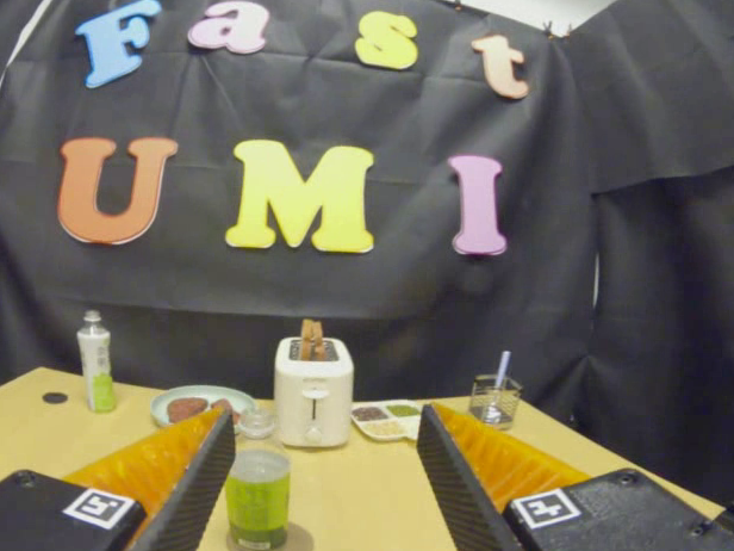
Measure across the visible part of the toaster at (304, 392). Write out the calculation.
True size: about 11.8 cm
Edges: (274, 392), (352, 392)
Size in the image = 352 - 274 = 78 px
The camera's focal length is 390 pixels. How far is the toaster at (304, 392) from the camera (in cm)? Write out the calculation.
Depth = focal length * true size / size in the image = 390 * 11.8 / 78 = 59.0 cm
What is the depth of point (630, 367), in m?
0.779
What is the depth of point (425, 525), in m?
0.338
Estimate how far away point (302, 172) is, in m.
0.909
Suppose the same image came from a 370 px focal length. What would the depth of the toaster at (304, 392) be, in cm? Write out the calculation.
Depth = focal length * true size / size in the image = 370 * 11.8 / 78 = 56.0 cm
